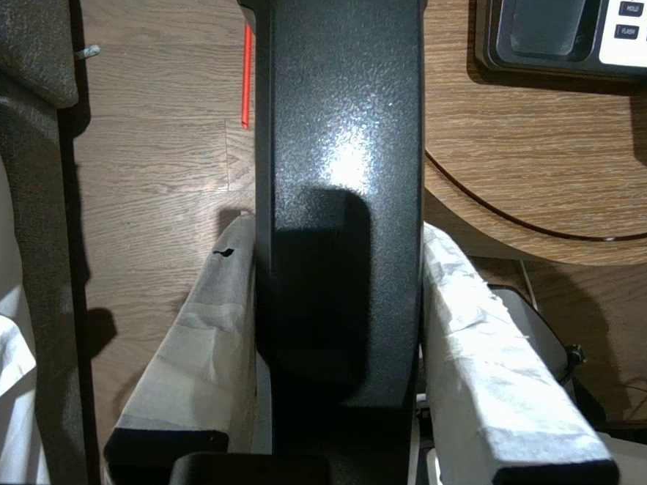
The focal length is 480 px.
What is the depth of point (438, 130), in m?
0.327
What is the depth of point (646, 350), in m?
1.044
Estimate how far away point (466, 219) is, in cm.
32.5
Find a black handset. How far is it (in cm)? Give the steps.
Pixel: (337, 133)
Opposite edges: (256, 241), (420, 241)
Span in the image = 420 − 256 = 164 px
Real span ≈ 3.9 cm
Depth = focal length × real span / span in the image = 480 × 3.9 / 164 = 11.4 cm
